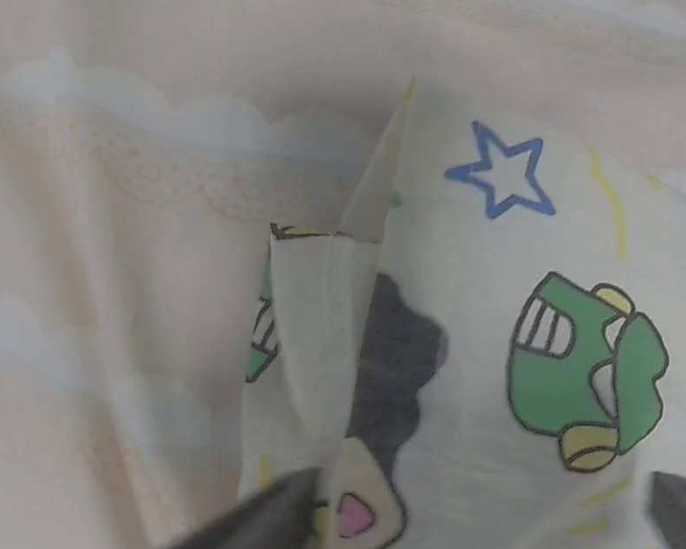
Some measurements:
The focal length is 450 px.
the point at [176, 358] z-depth - 11.3 cm
3D dist the point at [238, 370] to the point at [179, 7] - 11.3 cm
depth of the point at [652, 309] - 9.8 cm
3D dist the point at [121, 266] to the point at [652, 309] - 13.7 cm
lens-to-point at [179, 7] distance - 13.5 cm
the point at [161, 234] range from camera - 11.9 cm
